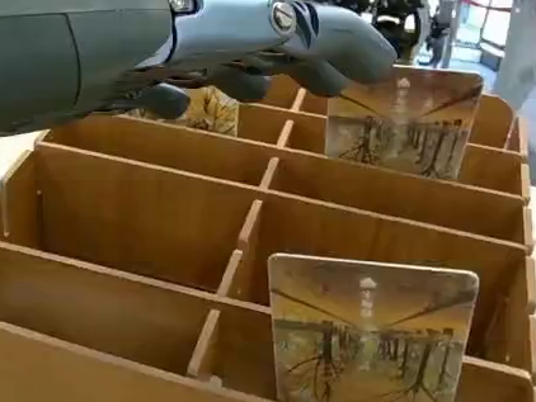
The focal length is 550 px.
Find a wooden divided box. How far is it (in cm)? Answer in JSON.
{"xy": [83, 329], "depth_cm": 19.0}
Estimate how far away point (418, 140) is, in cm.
20.4
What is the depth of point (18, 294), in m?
0.192
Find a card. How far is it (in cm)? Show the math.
Position in the image: (371, 318)
Endpoints: (273, 321), (461, 358)
Span in pixels = sqrt((461 - 273)**2 + (358 - 321)**2) = 192 px
Actual span ~ 5.1 cm
Depth = focal length * actual span / span in pixels = 550 * 5.1 / 192 = 14.6 cm
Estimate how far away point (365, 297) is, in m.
0.142
